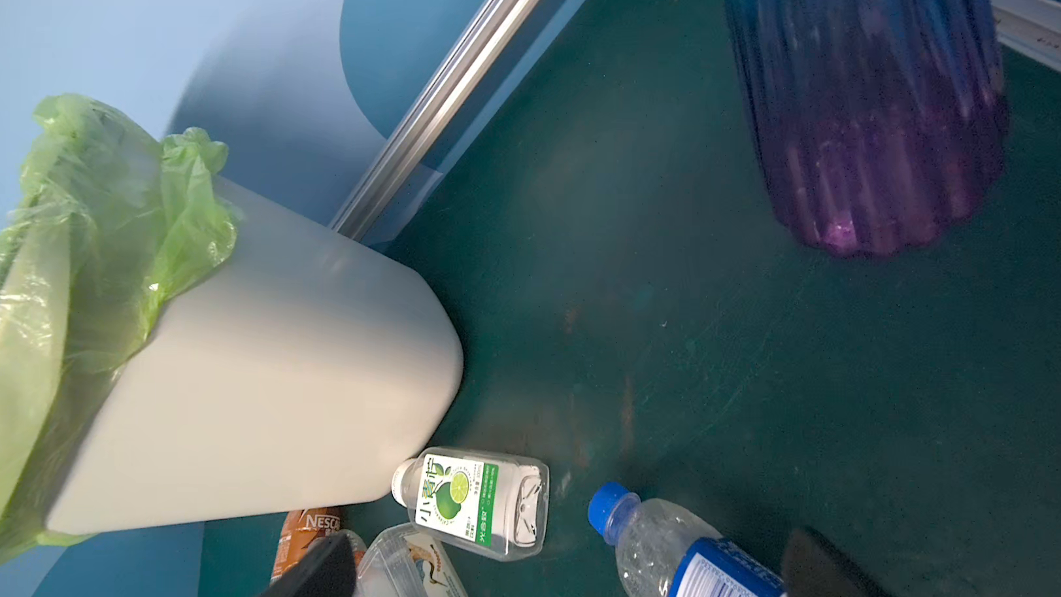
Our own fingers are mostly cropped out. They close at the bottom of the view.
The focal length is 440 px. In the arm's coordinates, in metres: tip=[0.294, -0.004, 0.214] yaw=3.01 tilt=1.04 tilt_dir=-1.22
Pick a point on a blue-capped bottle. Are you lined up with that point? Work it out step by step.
Blue-capped bottle: at (704, 592)
Where the gripper would land if lowered vertically: (786, 523)
Gap right in the image ~ -0.029 m
Gap up in the image ~ -0.026 m
Image right, in the arm's axes = (cos(yaw), sin(yaw)) = (cos(3.01), sin(3.01)) = (-0.991, 0.131)
Image up, in the arm's axes = (-sin(yaw), cos(yaw)) = (-0.131, -0.991)
Move = gap right * image right + gap up * image up = -0.029 * (-0.991, 0.131) + (-0.026) * (-0.131, -0.991) = (0.032, 0.022) m
New position = tip + move = (0.294, -0.004) + (0.032, 0.022) = (0.326, 0.018) m
Distance to move = sqrt(0.032**2 + 0.022**2) = 0.039 m
Lined up (within 0.02 m)? 0.039 >= 0.02, so no
